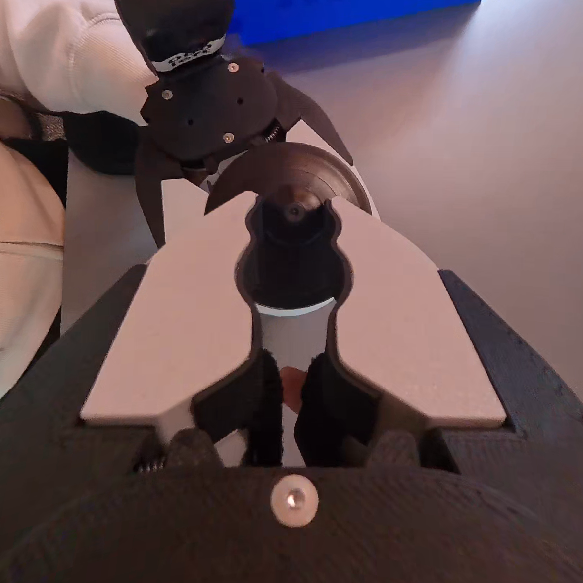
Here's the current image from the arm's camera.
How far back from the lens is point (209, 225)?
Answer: Measured from the camera, point (209, 225) is 0.108 m away.
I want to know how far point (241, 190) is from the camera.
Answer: The estimated depth of point (241, 190) from the camera is 0.150 m.
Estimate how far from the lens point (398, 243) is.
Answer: Point (398, 243) sits 0.103 m from the camera.
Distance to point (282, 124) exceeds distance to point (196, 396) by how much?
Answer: Compared with point (196, 396), point (282, 124) is farther from the lens by 0.146 m.
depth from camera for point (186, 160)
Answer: The camera is separated from point (186, 160) by 0.211 m.
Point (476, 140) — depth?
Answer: The estimated depth of point (476, 140) from the camera is 0.377 m.
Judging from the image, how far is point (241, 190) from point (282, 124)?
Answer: Point (282, 124) lies at a distance from point (241, 190) of about 0.088 m.
